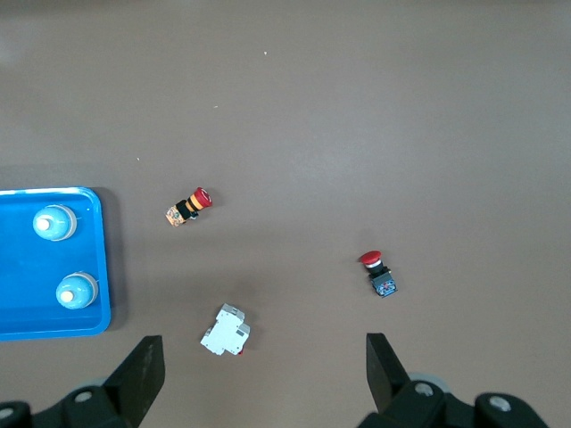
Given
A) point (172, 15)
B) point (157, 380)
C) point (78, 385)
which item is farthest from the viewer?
point (78, 385)

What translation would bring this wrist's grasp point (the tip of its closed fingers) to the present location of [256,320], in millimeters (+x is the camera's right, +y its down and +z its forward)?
(-47, 135, 476)

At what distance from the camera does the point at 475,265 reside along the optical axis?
636 millimetres

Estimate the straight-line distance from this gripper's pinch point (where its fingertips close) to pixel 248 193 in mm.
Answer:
472

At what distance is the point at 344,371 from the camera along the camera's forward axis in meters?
0.65

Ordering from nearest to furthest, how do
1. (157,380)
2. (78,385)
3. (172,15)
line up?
(157,380), (172,15), (78,385)

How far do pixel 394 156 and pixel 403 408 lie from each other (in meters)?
0.57

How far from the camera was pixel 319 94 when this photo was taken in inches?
24.02

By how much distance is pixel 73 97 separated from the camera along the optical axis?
0.60m

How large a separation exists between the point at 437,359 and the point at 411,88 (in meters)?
0.51

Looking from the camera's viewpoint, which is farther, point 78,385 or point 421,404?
point 78,385

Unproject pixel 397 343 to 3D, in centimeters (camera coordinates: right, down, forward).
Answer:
(20.7, 24.2, 64.7)

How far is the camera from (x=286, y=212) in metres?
0.62

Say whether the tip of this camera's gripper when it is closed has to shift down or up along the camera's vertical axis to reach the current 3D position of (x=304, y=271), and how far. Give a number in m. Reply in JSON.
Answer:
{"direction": "down", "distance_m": 0.043}

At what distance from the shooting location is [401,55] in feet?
1.99

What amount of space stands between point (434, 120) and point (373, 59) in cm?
15.5

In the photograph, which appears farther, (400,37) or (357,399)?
(357,399)

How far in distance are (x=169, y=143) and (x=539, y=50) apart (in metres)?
0.68

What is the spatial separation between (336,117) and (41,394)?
75.4cm

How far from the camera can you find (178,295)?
635mm

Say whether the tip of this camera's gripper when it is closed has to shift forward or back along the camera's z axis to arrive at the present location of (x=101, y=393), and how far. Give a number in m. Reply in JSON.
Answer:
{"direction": "back", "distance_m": 0.057}

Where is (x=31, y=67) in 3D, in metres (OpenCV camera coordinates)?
(-0.449, -0.260, 0.601)

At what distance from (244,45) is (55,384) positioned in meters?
0.72

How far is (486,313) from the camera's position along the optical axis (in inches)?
25.34

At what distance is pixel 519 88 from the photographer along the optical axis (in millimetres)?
613

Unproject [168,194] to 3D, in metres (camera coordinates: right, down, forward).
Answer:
(-0.215, -0.037, 0.620)
